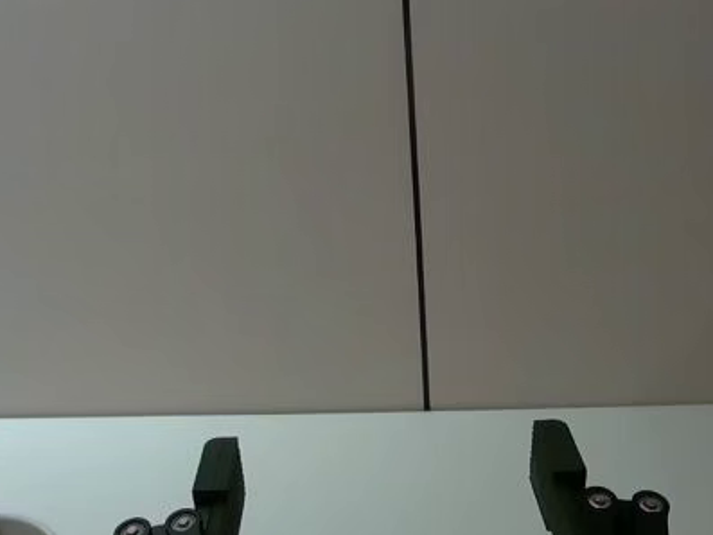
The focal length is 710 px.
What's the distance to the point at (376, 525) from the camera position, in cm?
44.6 cm.

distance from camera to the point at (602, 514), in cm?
14.7 cm.

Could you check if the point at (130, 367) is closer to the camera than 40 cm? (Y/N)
N.

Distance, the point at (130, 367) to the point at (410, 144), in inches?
10.9 in.

